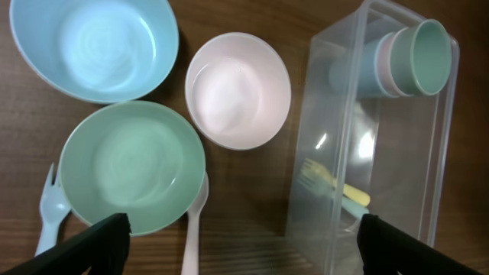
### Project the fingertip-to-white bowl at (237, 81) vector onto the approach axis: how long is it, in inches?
Close to 9.0 inches.

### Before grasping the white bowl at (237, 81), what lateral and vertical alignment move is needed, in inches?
0.4 inches to the left and 0.1 inches up to line up with the white bowl at (237, 81).

